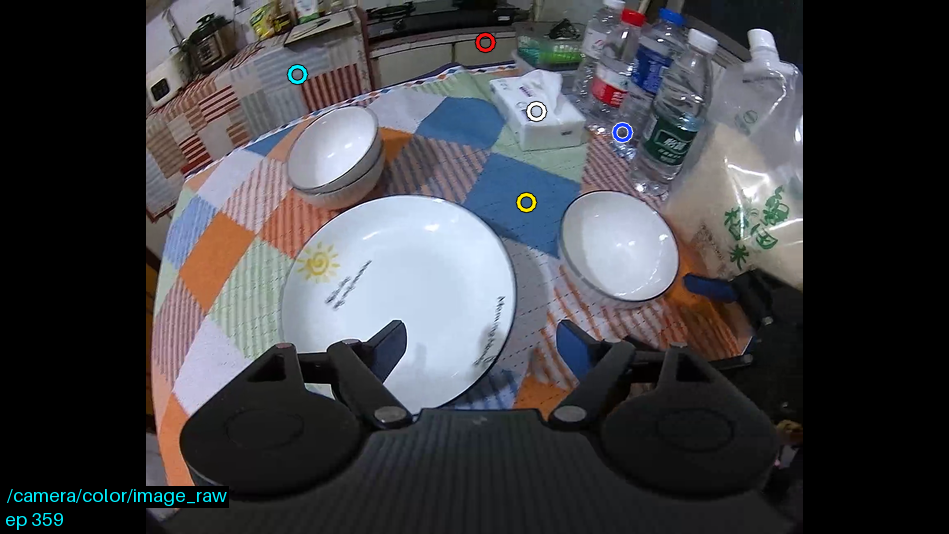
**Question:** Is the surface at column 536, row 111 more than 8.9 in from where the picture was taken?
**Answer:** yes

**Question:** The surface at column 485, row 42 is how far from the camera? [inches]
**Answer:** About 43.6 in from the camera.

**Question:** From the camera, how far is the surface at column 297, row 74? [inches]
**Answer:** Somewhere near 34.5 in.

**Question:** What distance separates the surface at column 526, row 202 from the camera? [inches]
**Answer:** Close to 13.6 in.

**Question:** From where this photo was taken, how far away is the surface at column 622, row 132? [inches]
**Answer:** Somewhere near 14.5 in.

